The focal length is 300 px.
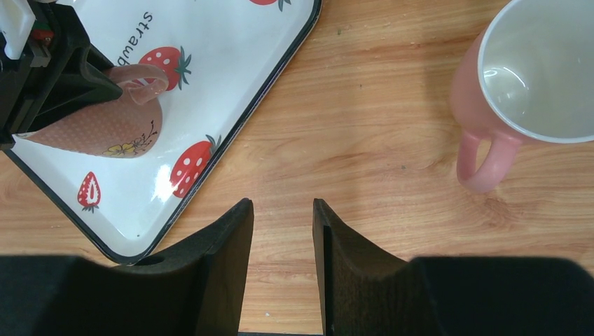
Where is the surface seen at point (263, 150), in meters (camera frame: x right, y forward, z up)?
(-0.030, 0.294, 0.016)

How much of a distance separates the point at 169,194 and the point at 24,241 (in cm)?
21.8

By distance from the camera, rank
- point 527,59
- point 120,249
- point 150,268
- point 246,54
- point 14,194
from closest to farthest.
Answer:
point 150,268, point 527,59, point 246,54, point 120,249, point 14,194

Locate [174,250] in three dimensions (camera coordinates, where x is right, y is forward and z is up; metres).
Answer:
(-0.034, 0.084, -0.024)

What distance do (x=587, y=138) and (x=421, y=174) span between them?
0.402 ft

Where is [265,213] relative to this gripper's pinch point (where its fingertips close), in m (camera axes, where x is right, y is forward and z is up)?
(-0.022, 0.146, -0.027)

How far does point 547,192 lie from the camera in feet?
0.784

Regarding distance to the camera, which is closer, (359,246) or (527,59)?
(359,246)

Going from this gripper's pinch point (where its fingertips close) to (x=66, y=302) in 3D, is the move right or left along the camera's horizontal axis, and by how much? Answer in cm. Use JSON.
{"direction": "left", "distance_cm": 1.9}

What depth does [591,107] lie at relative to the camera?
0.166 meters

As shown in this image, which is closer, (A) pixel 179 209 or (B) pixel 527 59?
(B) pixel 527 59

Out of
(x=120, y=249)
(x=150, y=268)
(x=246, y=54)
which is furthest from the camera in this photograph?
(x=120, y=249)

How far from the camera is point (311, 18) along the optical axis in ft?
0.865

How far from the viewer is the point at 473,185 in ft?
0.585

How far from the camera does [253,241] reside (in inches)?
11.73

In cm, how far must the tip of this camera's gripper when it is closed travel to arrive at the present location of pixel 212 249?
6.8

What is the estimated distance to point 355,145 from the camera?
0.274 metres

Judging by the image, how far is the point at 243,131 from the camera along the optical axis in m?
0.298

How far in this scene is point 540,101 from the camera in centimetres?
22.6

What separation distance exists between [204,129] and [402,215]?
0.678ft

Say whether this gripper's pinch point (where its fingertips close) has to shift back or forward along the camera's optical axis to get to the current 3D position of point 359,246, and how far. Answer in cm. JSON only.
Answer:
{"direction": "back", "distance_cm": 6.3}

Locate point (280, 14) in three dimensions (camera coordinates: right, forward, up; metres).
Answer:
(-0.013, 0.283, 0.144)

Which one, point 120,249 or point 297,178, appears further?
point 120,249

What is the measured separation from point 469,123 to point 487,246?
0.378ft

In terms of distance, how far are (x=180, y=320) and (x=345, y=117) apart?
0.239m

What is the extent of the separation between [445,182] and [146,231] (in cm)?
30.1

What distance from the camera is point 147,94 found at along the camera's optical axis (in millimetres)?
277
